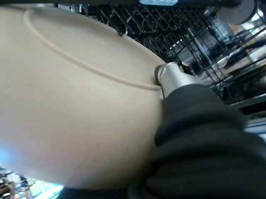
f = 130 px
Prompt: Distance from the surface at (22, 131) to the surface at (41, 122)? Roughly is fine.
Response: Looks like 1 centimetre.

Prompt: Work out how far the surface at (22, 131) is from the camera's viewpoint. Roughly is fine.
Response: Around 6 centimetres.

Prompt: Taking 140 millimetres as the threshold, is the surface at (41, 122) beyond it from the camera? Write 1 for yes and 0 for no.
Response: 0

